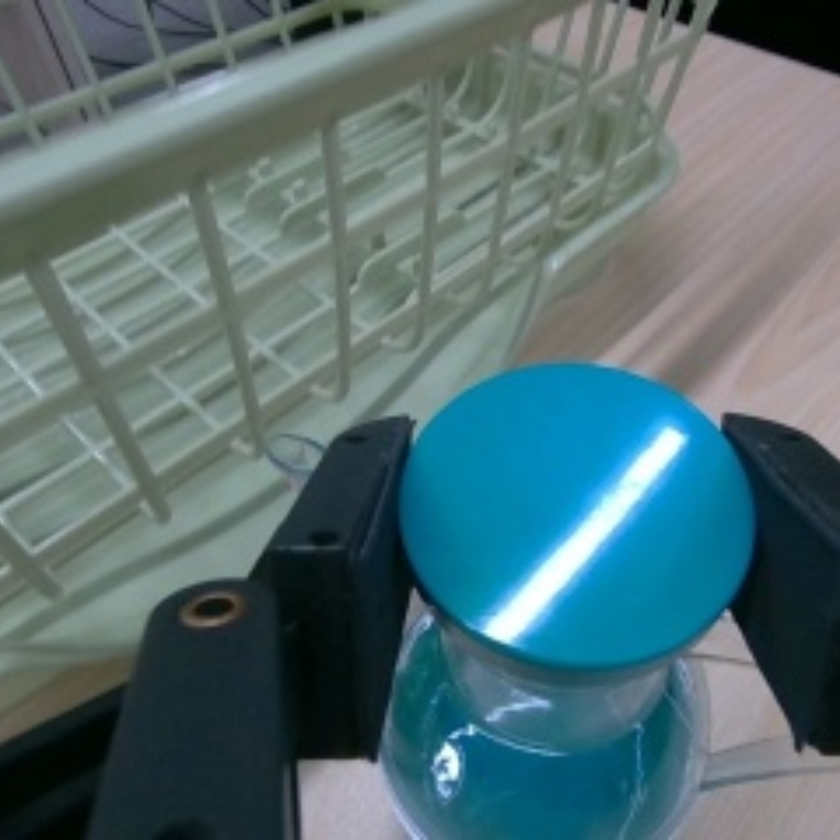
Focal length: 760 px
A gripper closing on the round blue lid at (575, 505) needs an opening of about thirty-seven millimetres.
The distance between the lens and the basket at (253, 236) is two hundred ninety-nine millimetres.
